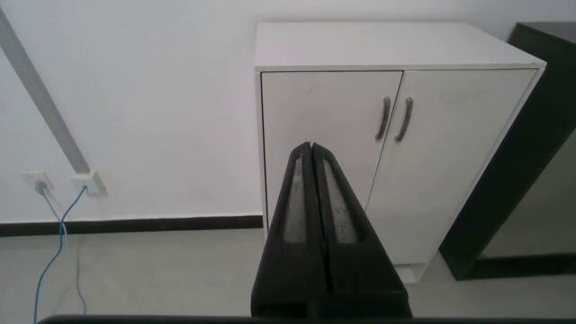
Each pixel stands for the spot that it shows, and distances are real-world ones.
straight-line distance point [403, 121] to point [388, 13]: 35.6 centimeters.
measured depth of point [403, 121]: 64.5 centimeters.
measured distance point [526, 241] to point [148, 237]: 144.9 centimeters.
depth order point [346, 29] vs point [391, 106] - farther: Point [346, 29].
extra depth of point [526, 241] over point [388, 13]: 21.1 centimeters.
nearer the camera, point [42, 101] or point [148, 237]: Point [42, 101].
